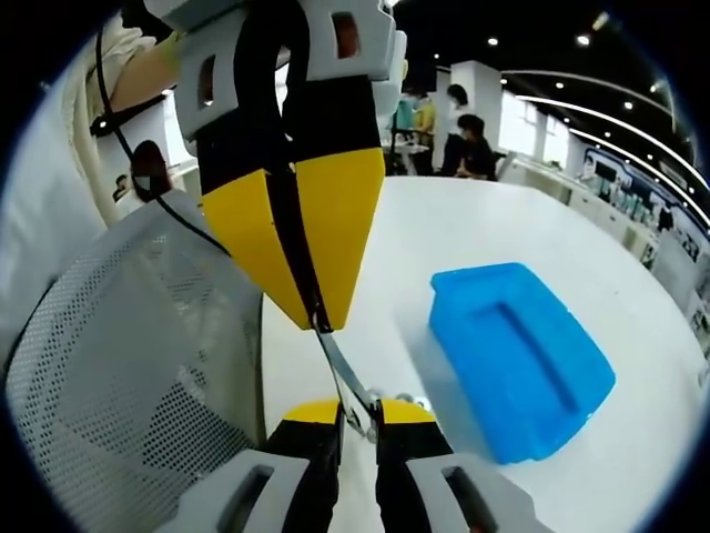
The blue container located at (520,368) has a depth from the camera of seventeen centimetres.
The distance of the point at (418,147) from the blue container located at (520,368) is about two hundred twenty-four centimetres.
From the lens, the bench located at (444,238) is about thirty-six centimetres away.
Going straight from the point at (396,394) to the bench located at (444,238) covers twenty-eight centimetres.
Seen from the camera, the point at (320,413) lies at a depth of eight centimetres.
